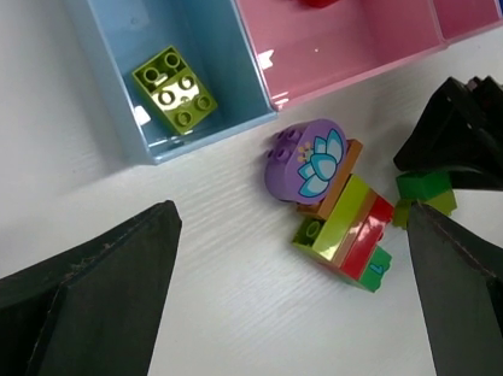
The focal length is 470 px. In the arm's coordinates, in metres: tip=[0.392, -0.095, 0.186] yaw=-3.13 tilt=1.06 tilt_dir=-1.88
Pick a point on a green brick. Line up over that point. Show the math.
Green brick: at (177, 97)
Spot straight below the gripper: (164, 209)
Gap right in the image ≈ 0.001 m
Gap up in the image ≈ 0.069 m
Image right, in the arm's axes = (cos(yaw), sin(yaw)) = (cos(-3.13), sin(-3.13)) = (-1.000, -0.012)
Image up, in the arm's axes = (-sin(yaw), cos(yaw)) = (0.012, -1.000)
Move = gap right × image right + gap up × image up = 0.001 × (-1.000, -0.012) + 0.069 × (0.012, -1.000) = (0.000, -0.069) m
Goal = tip + move = (0.392, -0.095) + (0.000, -0.069) = (0.392, -0.164) m
Length of the move = √(0.000² + (-0.069)²) = 0.069 m
Lined up to begin with (within 0.02 m)? 0.069 ≥ 0.02, so no
